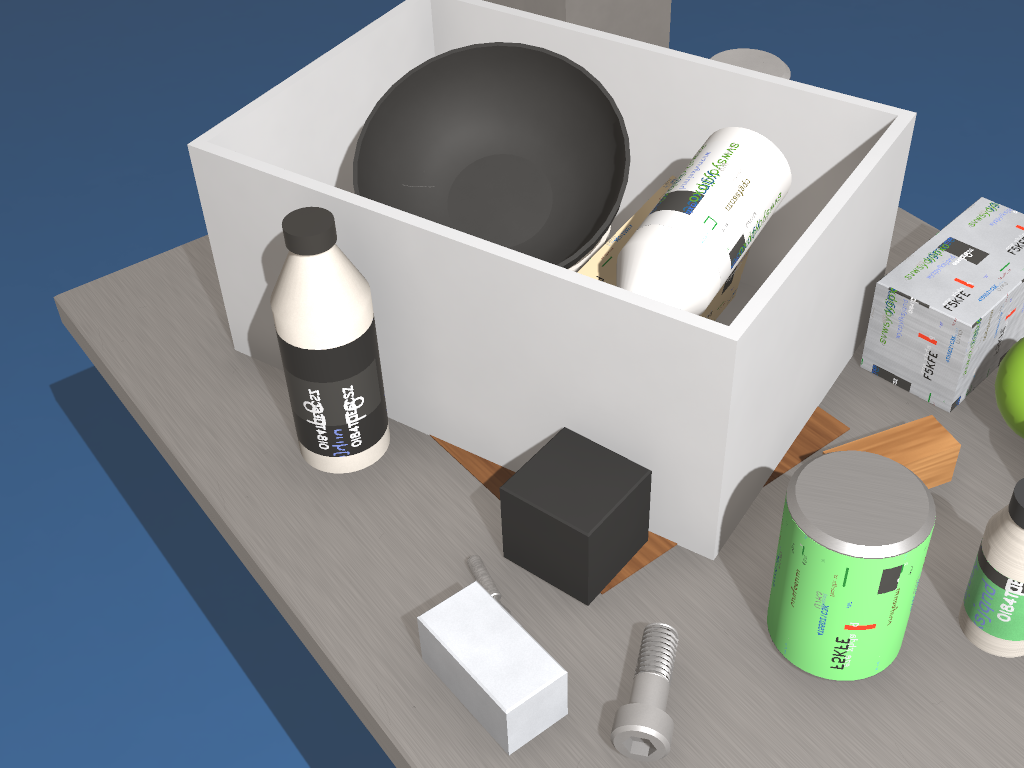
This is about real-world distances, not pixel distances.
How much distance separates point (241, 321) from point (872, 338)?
1.421ft

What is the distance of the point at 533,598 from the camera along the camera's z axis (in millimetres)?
749

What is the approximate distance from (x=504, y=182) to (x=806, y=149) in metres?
0.206

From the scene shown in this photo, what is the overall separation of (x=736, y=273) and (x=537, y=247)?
0.486 ft

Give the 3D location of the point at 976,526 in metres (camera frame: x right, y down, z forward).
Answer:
(0.281, 0.086, 0.778)

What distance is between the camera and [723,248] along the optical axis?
2.553 feet

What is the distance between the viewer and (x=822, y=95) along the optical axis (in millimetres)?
832

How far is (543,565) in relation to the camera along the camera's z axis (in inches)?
29.40

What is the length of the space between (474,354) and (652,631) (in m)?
0.197

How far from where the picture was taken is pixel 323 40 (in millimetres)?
2636

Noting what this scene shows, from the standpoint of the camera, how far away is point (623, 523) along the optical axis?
73.4cm

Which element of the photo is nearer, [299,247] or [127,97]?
[299,247]

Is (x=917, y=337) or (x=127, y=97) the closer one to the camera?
(x=917, y=337)

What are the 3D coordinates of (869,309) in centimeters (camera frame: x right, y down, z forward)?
(24.8, -5.2, 89.4)

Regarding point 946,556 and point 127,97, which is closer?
point 946,556

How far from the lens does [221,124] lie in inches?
32.68

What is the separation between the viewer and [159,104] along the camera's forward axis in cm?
246.3
